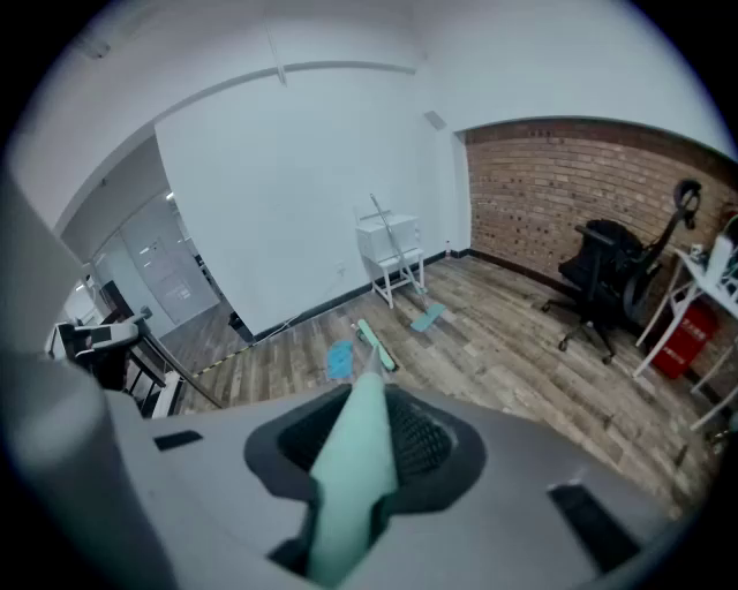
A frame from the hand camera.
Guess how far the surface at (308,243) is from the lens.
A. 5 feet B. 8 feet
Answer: A
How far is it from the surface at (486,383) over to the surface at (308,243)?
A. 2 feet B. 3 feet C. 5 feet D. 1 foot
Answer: C
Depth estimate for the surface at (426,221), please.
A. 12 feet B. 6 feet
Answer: B
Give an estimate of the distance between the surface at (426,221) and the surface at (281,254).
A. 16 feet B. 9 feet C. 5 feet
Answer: C
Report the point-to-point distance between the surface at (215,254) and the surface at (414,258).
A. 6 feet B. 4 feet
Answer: A
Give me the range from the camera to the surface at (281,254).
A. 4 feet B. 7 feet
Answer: A
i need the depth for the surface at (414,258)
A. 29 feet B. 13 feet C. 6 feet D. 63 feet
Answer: C
